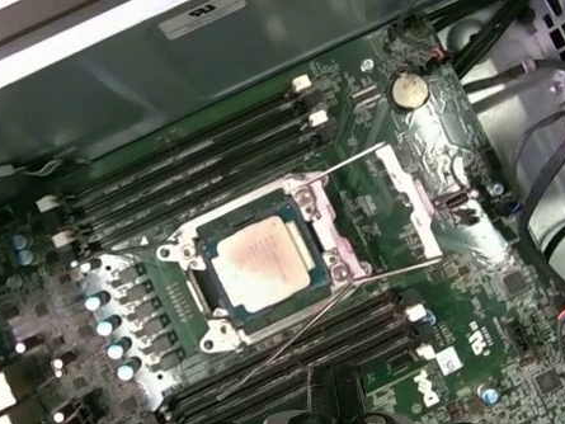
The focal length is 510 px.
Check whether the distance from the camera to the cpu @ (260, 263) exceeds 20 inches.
no
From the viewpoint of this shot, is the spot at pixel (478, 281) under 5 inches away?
no
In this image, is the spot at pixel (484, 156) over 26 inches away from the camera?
no
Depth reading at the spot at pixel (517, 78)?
roughly 11.6 inches
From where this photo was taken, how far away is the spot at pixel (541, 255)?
roughly 10.7 inches
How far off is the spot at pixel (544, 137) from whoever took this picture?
roughly 11.5 inches
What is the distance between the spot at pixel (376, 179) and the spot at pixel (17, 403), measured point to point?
roughly 8.7 inches
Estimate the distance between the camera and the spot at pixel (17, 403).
roughly 10.4 inches
